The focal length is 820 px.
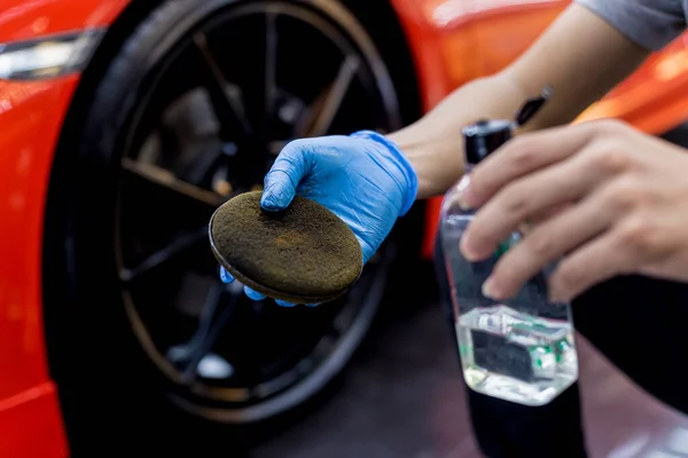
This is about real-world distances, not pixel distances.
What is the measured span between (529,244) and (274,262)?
0.19 metres

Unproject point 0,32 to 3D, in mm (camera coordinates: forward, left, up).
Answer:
(1004, 420, 241)

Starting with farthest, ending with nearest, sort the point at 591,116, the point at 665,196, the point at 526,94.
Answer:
the point at 591,116 > the point at 526,94 > the point at 665,196

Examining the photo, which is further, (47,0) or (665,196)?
(47,0)

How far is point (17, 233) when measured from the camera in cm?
103

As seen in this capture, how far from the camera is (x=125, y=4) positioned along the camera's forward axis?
3.66 feet

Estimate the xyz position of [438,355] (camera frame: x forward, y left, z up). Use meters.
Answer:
(1.63, -0.19, -0.25)

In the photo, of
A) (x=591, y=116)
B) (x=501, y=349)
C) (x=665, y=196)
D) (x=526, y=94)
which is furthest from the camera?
(x=591, y=116)

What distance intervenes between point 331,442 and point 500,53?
771 mm

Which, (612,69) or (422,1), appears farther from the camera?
(422,1)

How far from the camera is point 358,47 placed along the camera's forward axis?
1.38 m

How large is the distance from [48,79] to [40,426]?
0.45m

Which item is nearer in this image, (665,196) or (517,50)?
(665,196)

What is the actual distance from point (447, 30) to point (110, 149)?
0.67m

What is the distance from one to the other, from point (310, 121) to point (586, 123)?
0.89m

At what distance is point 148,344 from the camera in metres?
1.23

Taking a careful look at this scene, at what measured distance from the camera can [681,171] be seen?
1.75ft

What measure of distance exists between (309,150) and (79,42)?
1.60 ft

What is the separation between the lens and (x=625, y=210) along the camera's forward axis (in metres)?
0.51

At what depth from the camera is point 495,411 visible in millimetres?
1071

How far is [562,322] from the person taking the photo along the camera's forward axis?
86 cm

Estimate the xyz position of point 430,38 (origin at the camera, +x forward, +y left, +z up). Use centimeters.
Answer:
(147, -16, 34)

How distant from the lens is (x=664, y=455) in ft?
4.35
